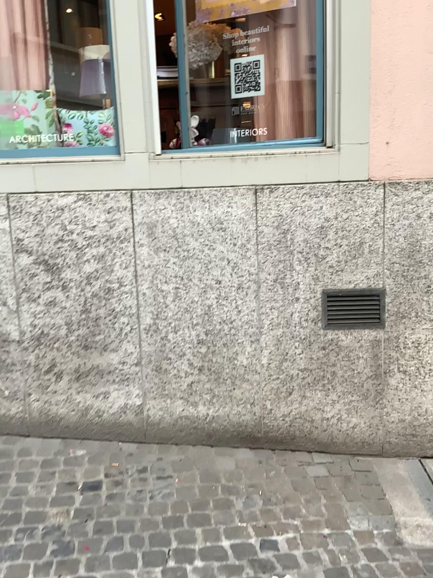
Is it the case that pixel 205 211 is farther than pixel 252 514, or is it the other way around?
pixel 205 211

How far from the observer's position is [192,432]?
119 inches

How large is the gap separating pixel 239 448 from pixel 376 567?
1041 millimetres

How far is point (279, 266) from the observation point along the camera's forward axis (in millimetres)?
2823

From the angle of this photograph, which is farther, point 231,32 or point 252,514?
point 231,32

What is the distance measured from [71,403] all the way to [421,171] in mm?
2152

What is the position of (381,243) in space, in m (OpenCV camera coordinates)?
(0.82, -0.23, 2.77)

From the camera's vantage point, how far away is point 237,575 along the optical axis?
80.5 inches

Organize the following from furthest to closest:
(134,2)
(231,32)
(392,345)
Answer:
(231,32) > (392,345) > (134,2)

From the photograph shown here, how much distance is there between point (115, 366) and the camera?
297cm

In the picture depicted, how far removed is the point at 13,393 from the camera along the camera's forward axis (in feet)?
9.93

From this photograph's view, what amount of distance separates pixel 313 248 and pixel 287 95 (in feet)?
3.10

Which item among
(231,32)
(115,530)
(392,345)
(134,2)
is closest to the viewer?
(115,530)

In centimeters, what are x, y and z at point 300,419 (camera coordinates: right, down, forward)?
(44, 69, 296)

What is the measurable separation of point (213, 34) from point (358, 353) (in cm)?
205

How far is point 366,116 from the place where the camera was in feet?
8.80

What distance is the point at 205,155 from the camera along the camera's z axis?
2.78m

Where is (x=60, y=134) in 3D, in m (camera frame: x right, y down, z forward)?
(-0.85, -0.84, 3.06)

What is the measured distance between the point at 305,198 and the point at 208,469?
1.41 metres

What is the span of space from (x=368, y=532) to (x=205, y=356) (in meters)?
1.13

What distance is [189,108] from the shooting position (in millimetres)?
3291

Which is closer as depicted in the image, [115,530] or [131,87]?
[115,530]

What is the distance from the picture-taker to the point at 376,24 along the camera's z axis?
8.52 ft
